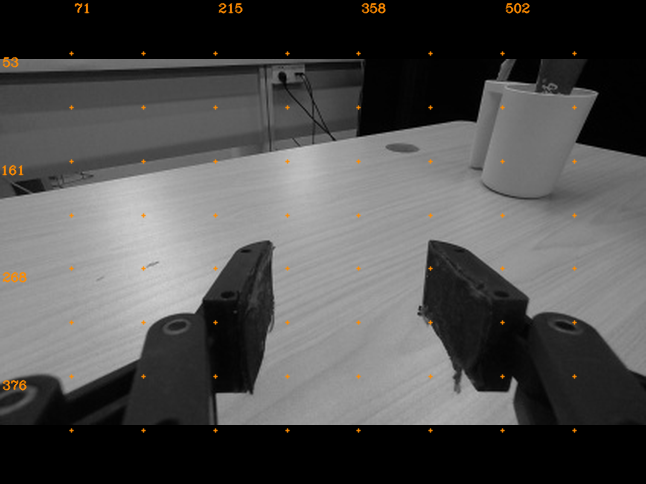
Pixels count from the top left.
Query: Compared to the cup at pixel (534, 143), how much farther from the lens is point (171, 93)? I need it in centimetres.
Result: 104.0 cm
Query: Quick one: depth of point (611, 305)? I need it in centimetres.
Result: 20.2 cm
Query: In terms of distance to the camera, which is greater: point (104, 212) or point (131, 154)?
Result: point (131, 154)
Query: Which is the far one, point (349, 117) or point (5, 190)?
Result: point (349, 117)
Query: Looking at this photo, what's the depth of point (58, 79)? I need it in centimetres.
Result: 113.5 cm
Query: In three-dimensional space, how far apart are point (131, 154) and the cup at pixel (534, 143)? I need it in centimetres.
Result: 147.5 cm
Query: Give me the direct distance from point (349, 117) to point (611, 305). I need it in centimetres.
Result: 181.6 cm
